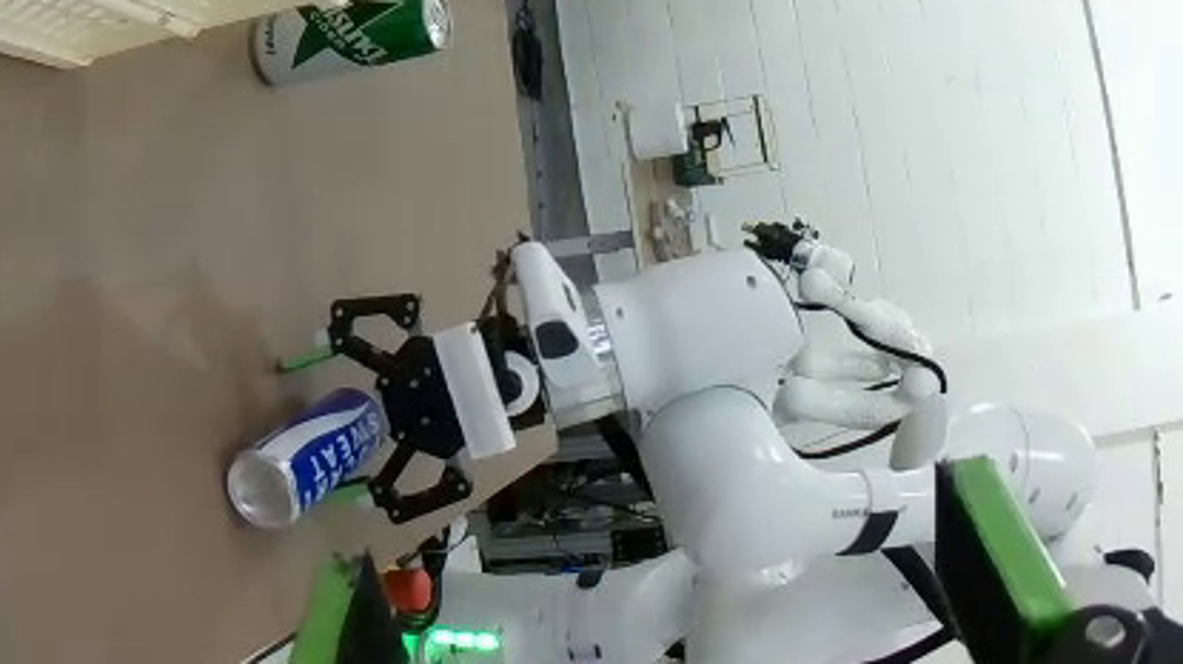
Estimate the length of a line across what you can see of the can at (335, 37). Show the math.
True span ≈ 13.8 cm
Opposite edges: (256, 54), (448, 13)
Span in the image = √((448 - 256)² + (54 - 13)²) = 196 px
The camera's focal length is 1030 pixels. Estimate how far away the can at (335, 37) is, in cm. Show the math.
Depth = focal length × true span / span in the image = 1030 × 13.8 / 196 = 72.5 cm
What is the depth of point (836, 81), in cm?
469.2
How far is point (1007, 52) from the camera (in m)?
4.47
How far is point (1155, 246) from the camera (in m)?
4.26
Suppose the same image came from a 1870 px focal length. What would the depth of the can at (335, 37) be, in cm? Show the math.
Depth = focal length × true span / span in the image = 1870 × 13.8 / 196 = 131.7 cm
